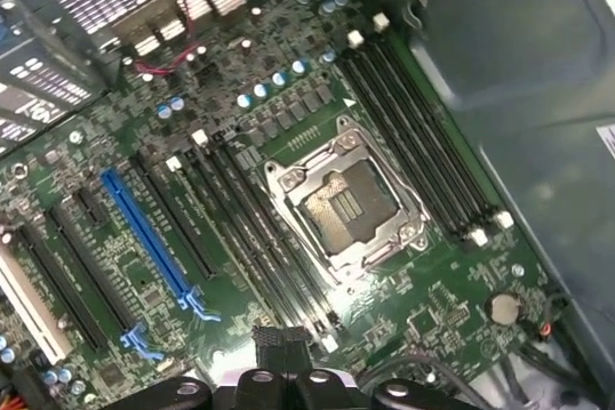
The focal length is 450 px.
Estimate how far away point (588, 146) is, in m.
0.212
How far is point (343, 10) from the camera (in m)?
0.299
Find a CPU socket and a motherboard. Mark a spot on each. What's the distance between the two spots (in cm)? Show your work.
CPU socket: pixel (354, 212), depth ≈ 29.5 cm
Motherboard: pixel (288, 181), depth ≈ 28.8 cm
Offset across the image ≈ 4.9 cm
Depth offset = 29.5 − 28.8 = 0.7 cm
Total distance = √(offset across the image² + depth offset²) = √(4.9² + 0.7²) = 4.9 cm
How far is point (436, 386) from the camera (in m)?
0.295
